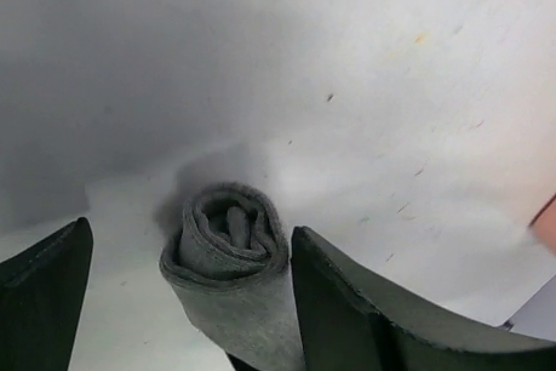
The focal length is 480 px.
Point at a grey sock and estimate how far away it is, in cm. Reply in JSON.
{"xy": [225, 264], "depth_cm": 15.6}
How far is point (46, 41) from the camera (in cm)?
11.8
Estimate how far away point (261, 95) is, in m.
0.165
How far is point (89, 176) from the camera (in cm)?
15.2
